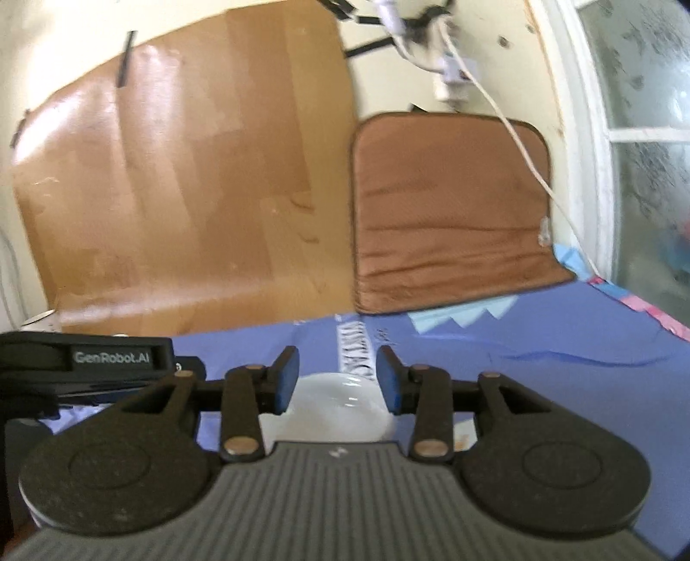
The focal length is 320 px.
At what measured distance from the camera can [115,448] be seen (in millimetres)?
46

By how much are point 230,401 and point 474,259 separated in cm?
50.3

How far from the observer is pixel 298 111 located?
451 millimetres

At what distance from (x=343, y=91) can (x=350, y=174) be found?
5.37 inches

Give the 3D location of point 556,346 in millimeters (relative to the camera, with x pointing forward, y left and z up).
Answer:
(260, -221, -70)

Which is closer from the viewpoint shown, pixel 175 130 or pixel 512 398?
pixel 512 398

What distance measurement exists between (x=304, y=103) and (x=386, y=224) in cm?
23.2

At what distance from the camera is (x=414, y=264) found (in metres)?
0.503

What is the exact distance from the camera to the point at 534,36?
1.348ft

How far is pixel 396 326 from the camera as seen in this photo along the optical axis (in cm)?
39.1

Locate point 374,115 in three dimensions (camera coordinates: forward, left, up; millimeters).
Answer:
(456, -61, 253)

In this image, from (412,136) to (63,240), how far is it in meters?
0.713

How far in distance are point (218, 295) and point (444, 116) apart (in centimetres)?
48.1

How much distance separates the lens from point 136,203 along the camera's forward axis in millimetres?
487

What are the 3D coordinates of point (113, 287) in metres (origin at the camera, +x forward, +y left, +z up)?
(0.528, 0.442, -0.021)

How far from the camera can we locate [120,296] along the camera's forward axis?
0.532 meters

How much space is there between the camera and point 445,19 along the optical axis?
1.154 feet

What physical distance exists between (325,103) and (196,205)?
268 mm

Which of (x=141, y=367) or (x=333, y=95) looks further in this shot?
(x=333, y=95)

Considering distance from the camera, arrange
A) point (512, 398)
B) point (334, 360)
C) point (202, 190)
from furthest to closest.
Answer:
point (202, 190)
point (334, 360)
point (512, 398)

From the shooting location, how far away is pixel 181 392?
2.95 inches

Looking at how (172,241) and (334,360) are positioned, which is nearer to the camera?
(334,360)

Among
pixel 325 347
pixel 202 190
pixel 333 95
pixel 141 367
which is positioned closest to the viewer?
pixel 141 367
